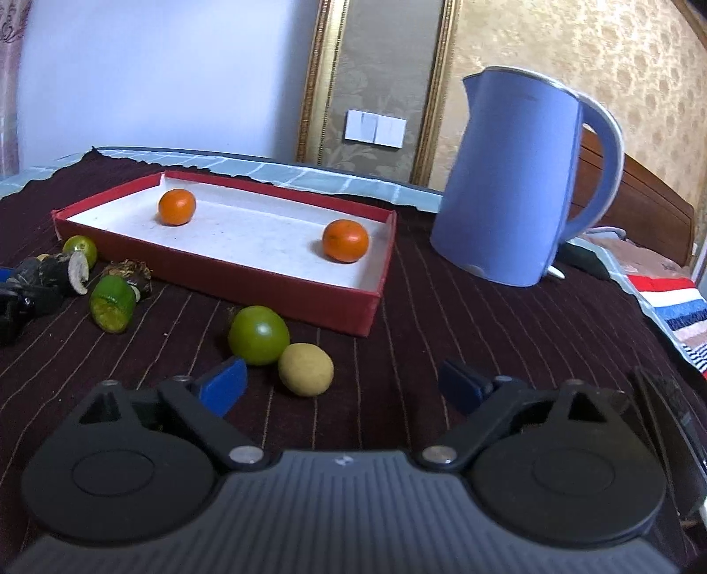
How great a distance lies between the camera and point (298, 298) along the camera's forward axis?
0.682 feet

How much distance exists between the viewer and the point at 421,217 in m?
0.463

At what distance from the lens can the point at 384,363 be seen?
196 millimetres

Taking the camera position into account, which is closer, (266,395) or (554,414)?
(554,414)

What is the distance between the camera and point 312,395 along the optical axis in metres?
0.162

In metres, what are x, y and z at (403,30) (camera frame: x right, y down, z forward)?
(0.178, -0.733, 0.755)

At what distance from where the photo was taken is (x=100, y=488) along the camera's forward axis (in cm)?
3.7

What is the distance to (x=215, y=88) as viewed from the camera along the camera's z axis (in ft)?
2.851

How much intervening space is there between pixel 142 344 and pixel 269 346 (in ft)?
0.283

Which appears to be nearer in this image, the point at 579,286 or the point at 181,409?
the point at 181,409

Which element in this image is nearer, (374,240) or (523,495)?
(523,495)

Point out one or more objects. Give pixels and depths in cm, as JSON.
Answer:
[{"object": "kettle", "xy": [513, 186], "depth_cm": 29.2}]

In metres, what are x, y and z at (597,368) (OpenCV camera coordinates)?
(0.217, 0.075, 0.211)

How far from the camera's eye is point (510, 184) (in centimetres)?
29.3

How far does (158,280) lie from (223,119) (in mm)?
894

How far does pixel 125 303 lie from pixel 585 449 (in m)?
0.227

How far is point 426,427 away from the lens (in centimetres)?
15.5

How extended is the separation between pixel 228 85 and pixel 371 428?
106.3cm
